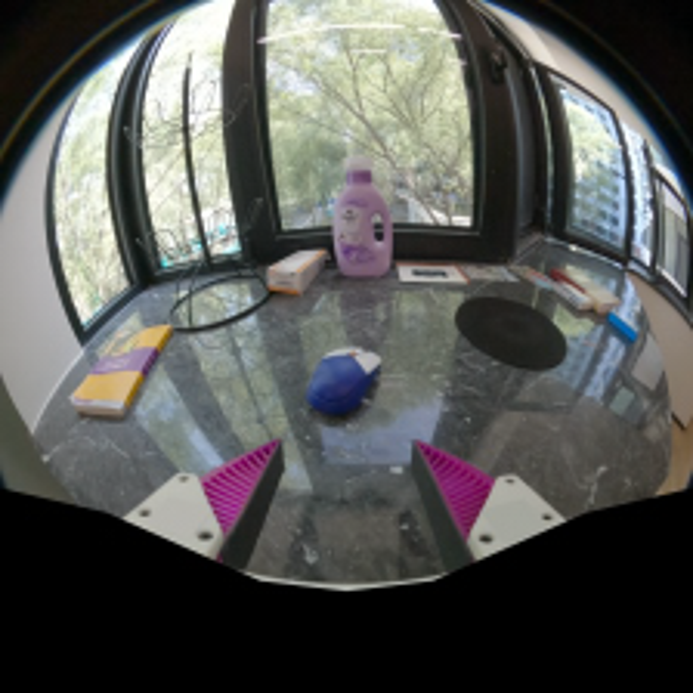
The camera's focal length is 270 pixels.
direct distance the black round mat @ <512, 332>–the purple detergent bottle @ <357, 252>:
35.1cm
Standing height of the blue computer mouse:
4.1cm
